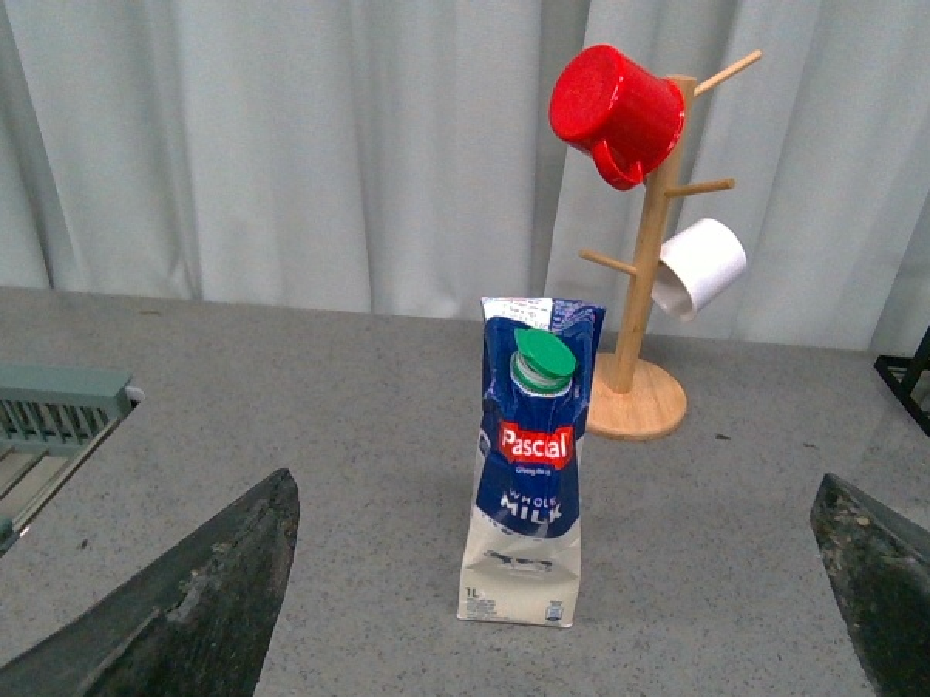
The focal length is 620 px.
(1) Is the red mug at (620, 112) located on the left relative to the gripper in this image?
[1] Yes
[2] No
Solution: [2] No
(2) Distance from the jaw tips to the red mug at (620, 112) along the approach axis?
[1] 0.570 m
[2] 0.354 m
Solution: [2] 0.354 m
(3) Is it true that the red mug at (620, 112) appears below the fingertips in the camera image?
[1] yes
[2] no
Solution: [2] no
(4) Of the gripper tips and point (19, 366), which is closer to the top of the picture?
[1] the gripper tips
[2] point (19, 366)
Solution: [2] point (19, 366)
